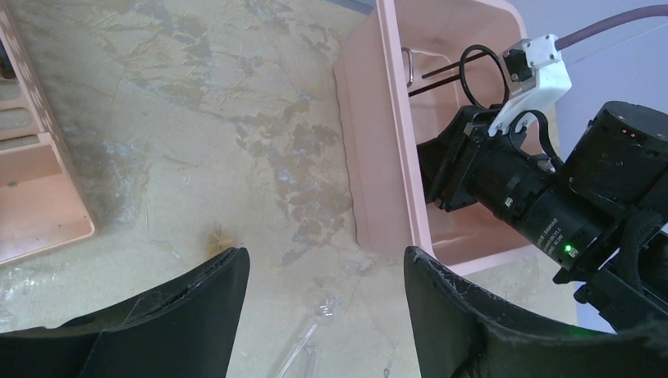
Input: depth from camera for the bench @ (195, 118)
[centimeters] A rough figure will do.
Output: Depth: 36 centimeters.
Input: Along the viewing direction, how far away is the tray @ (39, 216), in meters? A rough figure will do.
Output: It's roughly 0.29 meters from the lens.
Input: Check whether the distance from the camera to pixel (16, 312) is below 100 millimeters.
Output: no
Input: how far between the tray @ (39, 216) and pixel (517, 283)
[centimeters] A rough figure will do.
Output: About 62 centimeters, straight-line.
